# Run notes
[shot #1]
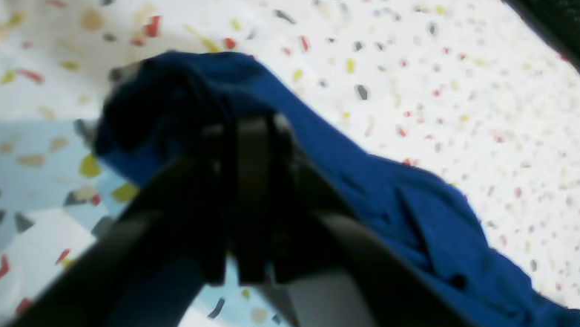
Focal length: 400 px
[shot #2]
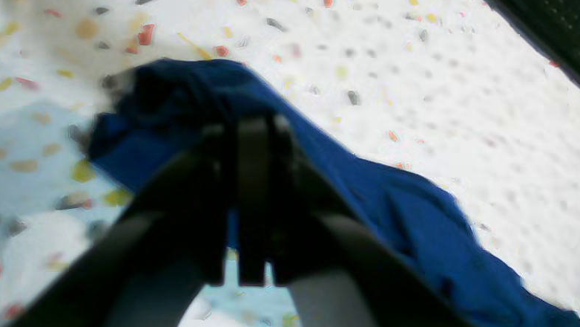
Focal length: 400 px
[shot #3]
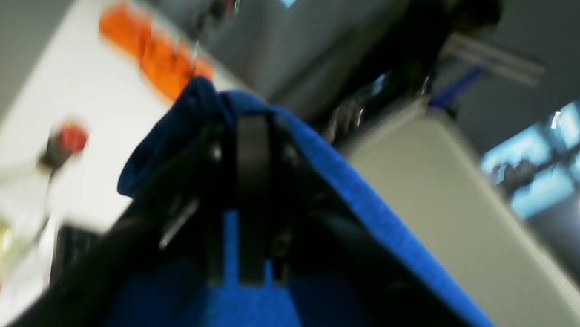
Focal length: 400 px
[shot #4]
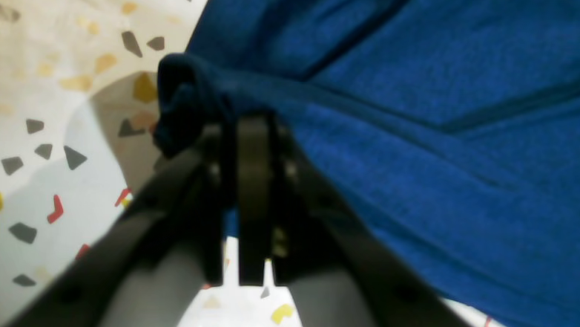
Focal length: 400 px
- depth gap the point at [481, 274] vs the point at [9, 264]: 3.7in
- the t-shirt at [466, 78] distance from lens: 9.7in
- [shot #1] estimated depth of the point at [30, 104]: 7.9in
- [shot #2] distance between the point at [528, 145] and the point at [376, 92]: 9.7in
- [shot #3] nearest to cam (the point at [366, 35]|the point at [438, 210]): the point at [438, 210]
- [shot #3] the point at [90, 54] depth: 31.6in
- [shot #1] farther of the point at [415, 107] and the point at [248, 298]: the point at [415, 107]
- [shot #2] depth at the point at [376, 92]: 14.2in
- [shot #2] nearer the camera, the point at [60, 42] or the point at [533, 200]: the point at [60, 42]
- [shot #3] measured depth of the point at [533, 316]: 26.7in
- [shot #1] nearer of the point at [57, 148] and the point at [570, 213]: the point at [57, 148]
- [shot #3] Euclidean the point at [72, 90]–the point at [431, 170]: 29.9in
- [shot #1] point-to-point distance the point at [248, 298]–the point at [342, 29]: 8.7in
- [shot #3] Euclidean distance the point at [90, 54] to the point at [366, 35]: 73.1in
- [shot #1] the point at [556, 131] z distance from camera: 20.6in
